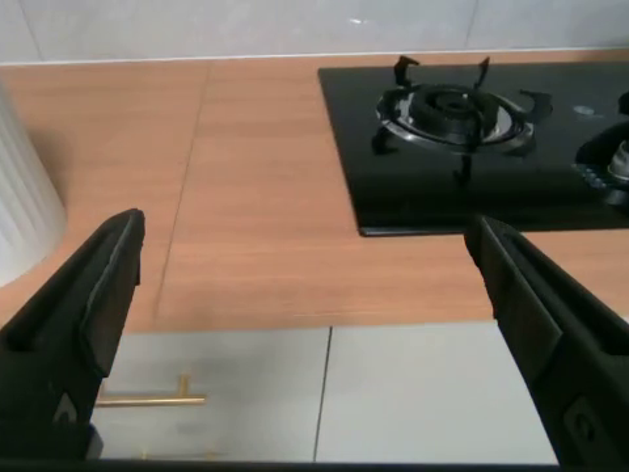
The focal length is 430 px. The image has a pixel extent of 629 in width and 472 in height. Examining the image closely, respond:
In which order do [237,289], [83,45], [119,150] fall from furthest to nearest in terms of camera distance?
[83,45]
[119,150]
[237,289]

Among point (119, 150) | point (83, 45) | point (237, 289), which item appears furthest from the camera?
point (83, 45)

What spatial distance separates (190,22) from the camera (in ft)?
2.473

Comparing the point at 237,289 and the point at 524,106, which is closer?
the point at 237,289

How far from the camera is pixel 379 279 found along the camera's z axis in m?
0.401

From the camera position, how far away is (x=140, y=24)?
74.3cm

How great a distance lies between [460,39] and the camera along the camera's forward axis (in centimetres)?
85.0

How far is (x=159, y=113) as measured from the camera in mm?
578

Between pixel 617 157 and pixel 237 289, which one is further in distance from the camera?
pixel 617 157

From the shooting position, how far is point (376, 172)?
509mm

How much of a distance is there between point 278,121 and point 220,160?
0.371 feet

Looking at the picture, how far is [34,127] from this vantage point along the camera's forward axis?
1.744ft

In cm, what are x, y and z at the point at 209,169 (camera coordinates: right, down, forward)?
(-12.4, -7.8, 49.4)

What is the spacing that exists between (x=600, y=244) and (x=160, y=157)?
19.17 inches

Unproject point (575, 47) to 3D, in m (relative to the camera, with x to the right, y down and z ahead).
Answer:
(0.510, -0.370, 0.892)

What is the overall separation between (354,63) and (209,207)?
0.440 metres

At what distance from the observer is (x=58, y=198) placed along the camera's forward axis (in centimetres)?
42.3

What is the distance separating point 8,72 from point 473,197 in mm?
721

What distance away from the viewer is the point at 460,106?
0.616 m

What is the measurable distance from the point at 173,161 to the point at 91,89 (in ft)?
0.768

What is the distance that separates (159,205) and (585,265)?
431 millimetres

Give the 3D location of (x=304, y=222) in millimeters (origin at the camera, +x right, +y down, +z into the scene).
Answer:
(-12, -14, 443)
